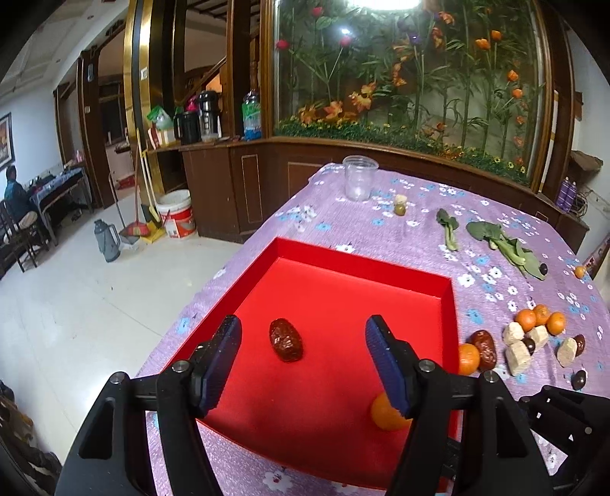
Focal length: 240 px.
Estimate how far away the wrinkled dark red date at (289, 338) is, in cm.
20.8
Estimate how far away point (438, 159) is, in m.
1.08
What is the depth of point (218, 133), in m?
1.44
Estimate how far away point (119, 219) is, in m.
2.07
